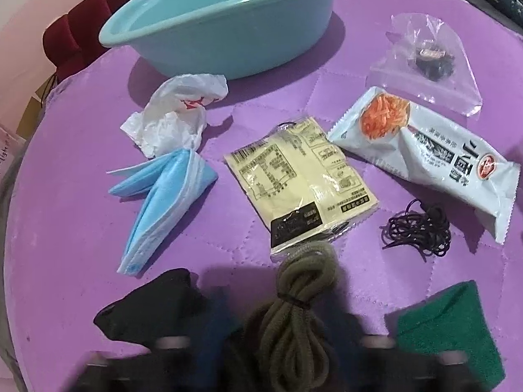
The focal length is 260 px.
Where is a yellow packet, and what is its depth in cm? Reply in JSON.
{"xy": [303, 181], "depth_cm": 15.3}
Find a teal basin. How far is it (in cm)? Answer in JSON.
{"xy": [236, 51], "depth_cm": 16.5}
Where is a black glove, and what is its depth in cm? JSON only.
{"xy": [143, 310], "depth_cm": 11.9}
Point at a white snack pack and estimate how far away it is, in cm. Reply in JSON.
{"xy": [424, 156], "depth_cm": 13.6}
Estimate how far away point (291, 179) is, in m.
0.155
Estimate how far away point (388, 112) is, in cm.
15.1
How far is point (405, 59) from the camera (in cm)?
18.9
